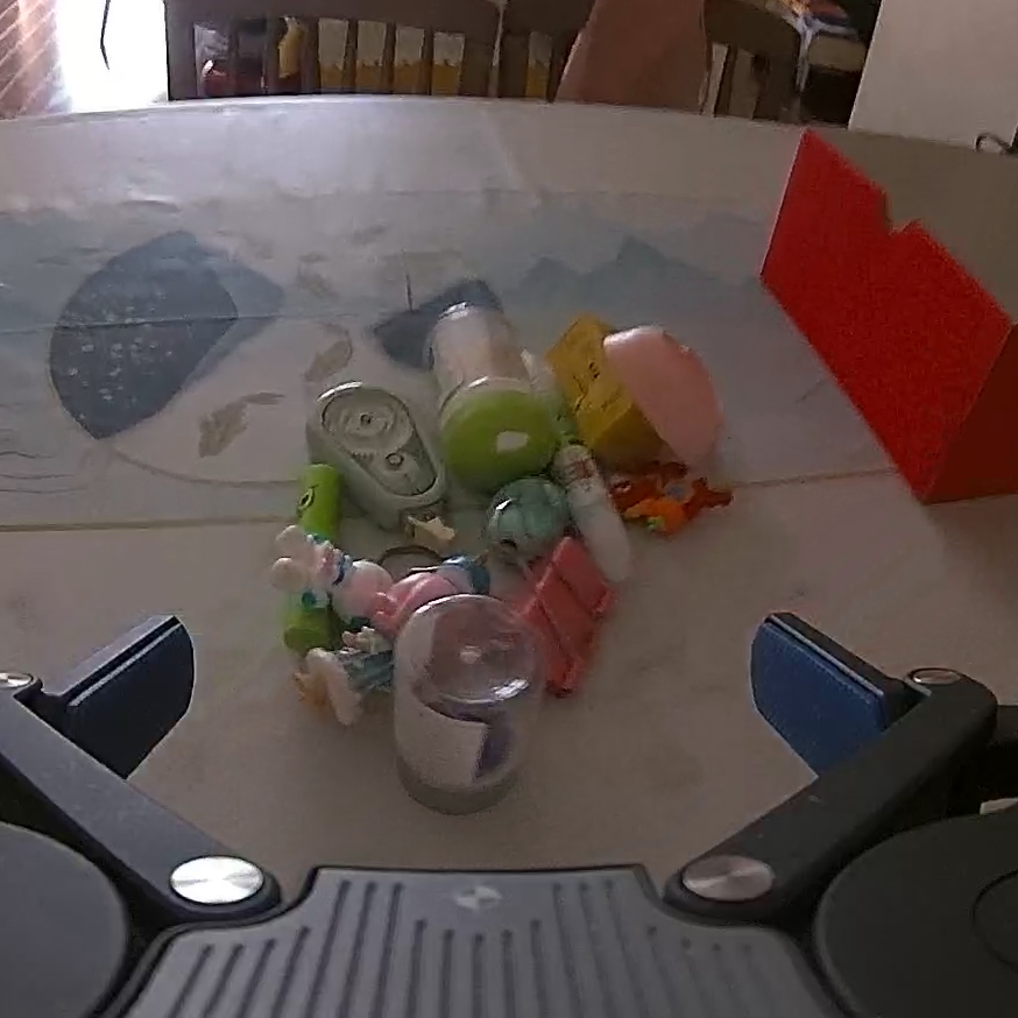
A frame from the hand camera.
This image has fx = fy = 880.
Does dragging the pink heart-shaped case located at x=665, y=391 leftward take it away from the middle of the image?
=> No
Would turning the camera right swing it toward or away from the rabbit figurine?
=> Away from
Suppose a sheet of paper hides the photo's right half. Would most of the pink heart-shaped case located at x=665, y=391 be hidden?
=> Yes
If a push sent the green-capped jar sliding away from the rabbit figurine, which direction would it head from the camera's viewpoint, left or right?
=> Right
